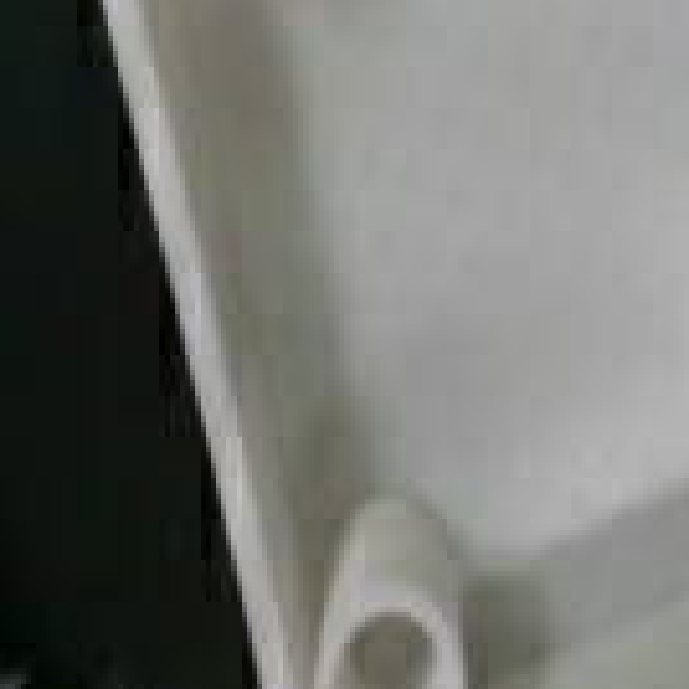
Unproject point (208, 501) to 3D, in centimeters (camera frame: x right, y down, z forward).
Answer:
(-3.2, 2.1, 19.9)

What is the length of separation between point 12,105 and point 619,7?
0.13 m

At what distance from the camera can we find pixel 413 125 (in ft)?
0.59

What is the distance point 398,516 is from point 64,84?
0.09 m

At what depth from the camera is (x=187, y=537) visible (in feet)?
0.66

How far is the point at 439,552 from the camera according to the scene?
190mm

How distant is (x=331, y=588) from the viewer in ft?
0.60

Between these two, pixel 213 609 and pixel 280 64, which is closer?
pixel 280 64

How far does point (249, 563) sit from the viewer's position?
17.0 cm

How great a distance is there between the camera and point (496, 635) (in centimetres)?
20.0

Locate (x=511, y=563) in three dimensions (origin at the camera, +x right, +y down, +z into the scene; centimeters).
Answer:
(4.1, 3.0, 19.7)

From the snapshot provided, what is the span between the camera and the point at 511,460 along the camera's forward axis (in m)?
0.19

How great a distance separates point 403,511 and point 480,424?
0.02 m

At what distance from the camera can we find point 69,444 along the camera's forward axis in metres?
0.20

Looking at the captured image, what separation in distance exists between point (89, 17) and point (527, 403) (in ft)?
0.36

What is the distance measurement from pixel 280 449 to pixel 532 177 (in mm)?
69

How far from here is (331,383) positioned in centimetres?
19.1

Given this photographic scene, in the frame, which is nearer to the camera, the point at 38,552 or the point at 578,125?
the point at 578,125

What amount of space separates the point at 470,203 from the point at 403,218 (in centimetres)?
1.5

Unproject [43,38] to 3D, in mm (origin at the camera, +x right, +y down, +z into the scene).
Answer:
(-65, -37, 181)
